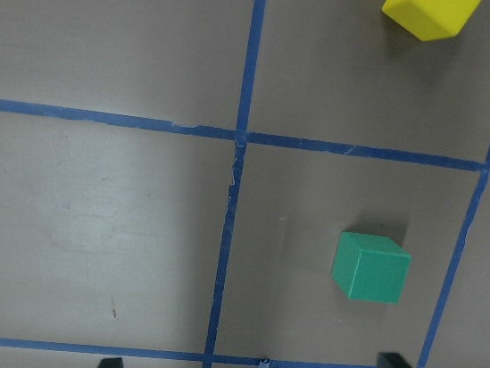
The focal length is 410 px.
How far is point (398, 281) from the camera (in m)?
0.376
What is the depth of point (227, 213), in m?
0.400
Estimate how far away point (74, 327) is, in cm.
42.8
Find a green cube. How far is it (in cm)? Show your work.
Position in the image: (369, 271)
Edge pixels: (333, 262), (406, 274)
Apparent size = sqrt((406 - 333)^2 + (274 - 262)^2) = 74 px
True size: about 6.7 cm
Depth = focal length * true size / apparent size = 410 * 6.7 / 74 = 37.1 cm
